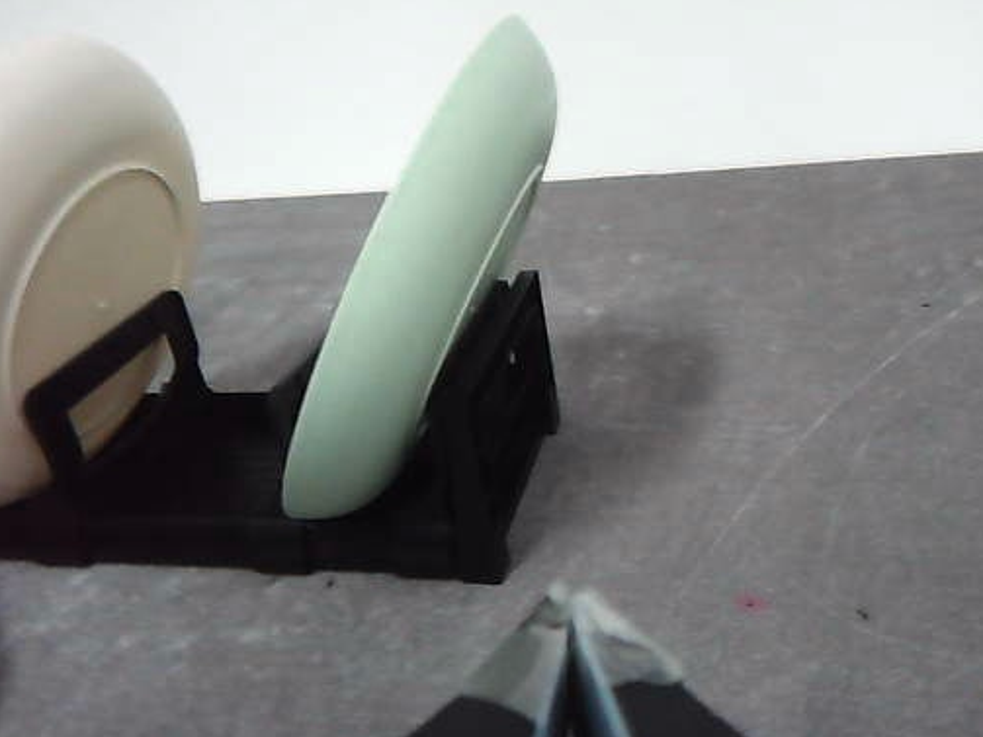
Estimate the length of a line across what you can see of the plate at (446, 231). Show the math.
Real size ≈ 17.4 cm
Edge pixels: (303, 517), (539, 45)
Size in the image = √((539 − 303)² + (517 − 45)²) = 528 px
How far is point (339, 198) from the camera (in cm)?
77.7
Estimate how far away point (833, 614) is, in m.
0.30
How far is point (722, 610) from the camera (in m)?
0.31
